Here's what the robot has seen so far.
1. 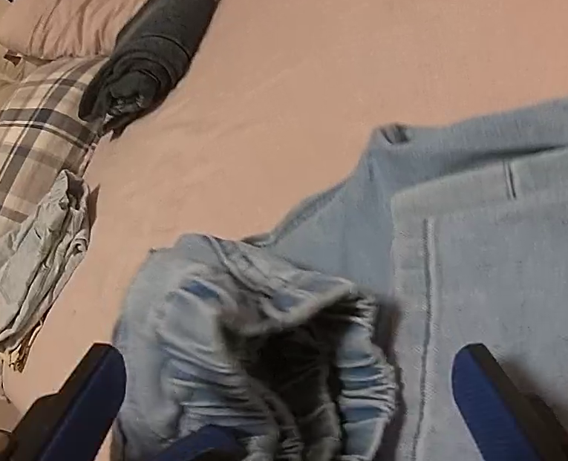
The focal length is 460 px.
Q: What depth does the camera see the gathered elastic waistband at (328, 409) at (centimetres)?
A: Approx. 13.9 cm.
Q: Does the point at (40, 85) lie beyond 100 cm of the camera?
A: No.
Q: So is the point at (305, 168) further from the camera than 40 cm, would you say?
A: No.
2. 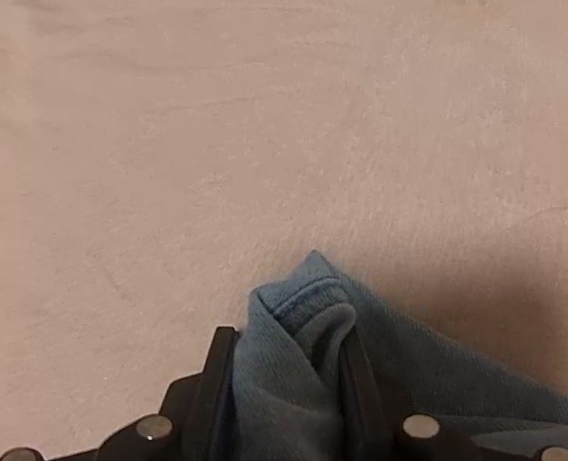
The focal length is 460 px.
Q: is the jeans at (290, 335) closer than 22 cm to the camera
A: Yes.
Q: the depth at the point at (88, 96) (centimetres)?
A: Approx. 17.8 cm.
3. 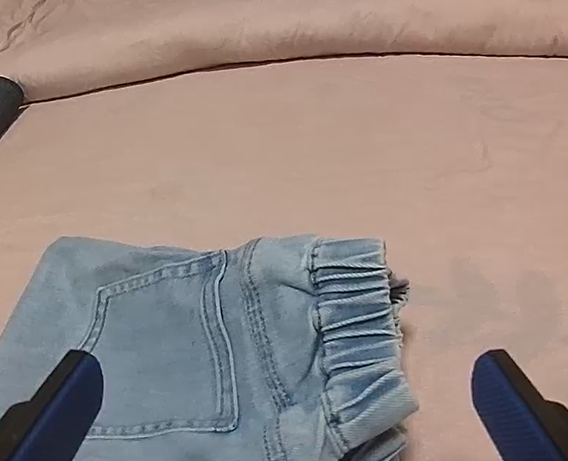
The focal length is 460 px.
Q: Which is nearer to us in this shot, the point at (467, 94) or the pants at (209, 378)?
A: The pants at (209, 378).
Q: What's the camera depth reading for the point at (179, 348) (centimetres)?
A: Approx. 22.1 cm.
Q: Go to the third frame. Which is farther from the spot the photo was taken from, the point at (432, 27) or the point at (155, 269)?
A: The point at (432, 27).
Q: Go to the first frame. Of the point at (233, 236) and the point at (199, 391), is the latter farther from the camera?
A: No.
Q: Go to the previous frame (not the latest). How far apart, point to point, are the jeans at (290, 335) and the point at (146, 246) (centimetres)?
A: Approx. 5.7 cm.
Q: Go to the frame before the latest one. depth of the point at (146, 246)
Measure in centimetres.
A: Approx. 14.1 cm.
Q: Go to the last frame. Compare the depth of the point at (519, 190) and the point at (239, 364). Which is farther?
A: The point at (519, 190).
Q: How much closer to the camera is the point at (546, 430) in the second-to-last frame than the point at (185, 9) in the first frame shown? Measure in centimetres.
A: 47.0 cm.
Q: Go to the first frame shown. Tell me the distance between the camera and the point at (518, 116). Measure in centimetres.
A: Approx. 13.7 cm.
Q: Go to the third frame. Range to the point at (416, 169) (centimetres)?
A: Approx. 36.3 cm.
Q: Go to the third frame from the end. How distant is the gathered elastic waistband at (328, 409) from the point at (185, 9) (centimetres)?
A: Approx. 57.2 cm.
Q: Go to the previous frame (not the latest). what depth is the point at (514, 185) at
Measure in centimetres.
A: Approx. 11.9 cm.
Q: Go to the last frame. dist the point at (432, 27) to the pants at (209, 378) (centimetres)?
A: Approx. 52.1 cm.
